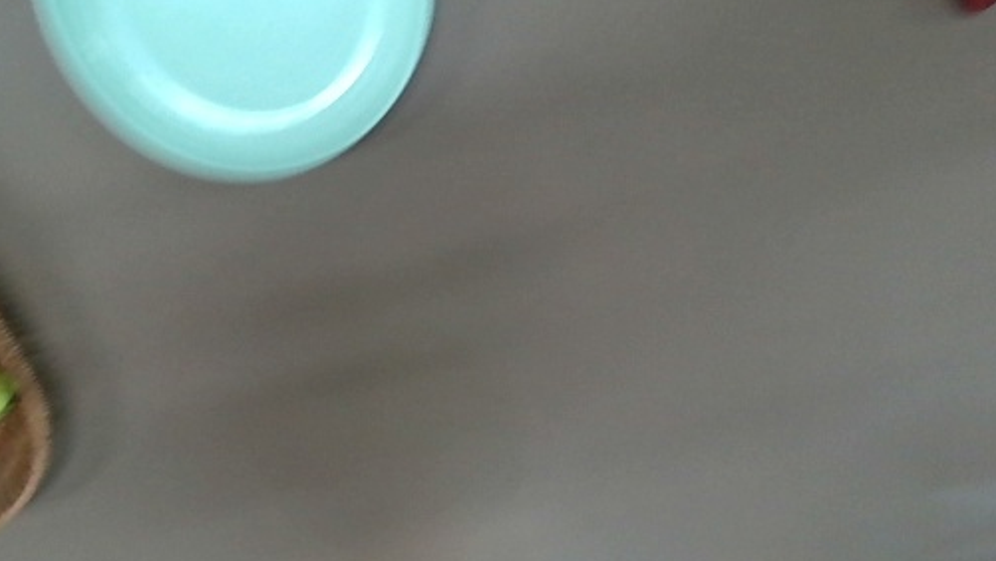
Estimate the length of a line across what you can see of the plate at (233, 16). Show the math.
Real size ≈ 19.9 cm
Opposite edges: (40, 26), (430, 26)
Apparent size = 430 − 40 = 390 px
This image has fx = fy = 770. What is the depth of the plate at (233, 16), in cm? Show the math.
Distance from the camera = focal length × real size / apparent size = 770 × 19.9 / 390 = 39.3 cm
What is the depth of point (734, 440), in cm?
56.9
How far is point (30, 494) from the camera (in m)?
0.543
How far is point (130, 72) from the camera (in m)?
0.413
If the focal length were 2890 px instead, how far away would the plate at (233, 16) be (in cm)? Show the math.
Distance from the camera = focal length × real size / apparent size = 2890 × 19.9 / 390 = 147.5 cm
